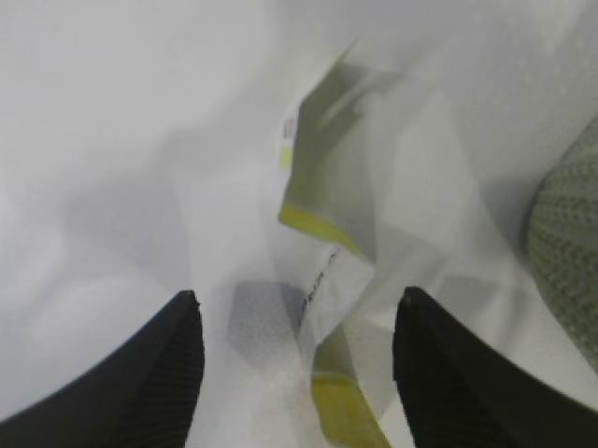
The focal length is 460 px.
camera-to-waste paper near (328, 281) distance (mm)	137
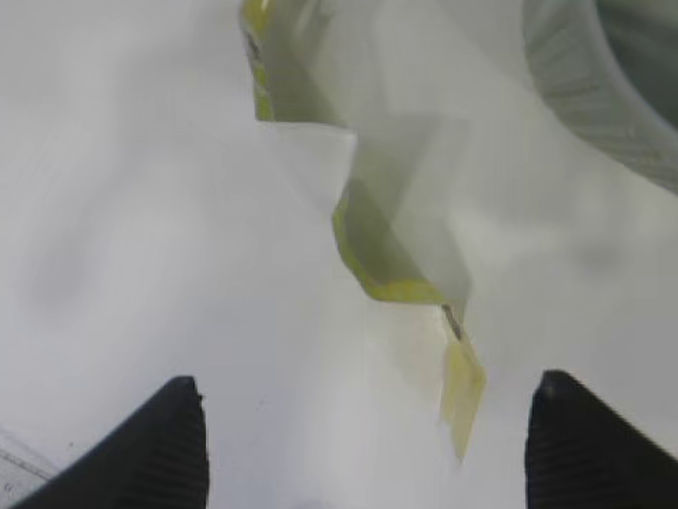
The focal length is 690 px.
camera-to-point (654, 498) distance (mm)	78
